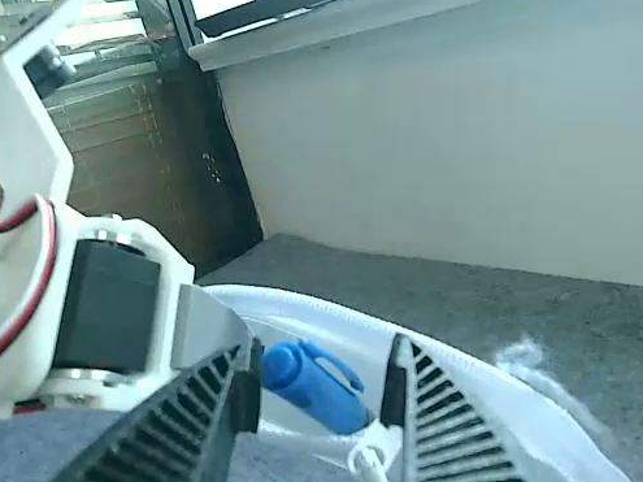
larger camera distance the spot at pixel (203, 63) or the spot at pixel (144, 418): The spot at pixel (203, 63).
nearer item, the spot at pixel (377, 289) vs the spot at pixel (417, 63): The spot at pixel (417, 63).
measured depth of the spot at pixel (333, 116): 0.604 m.
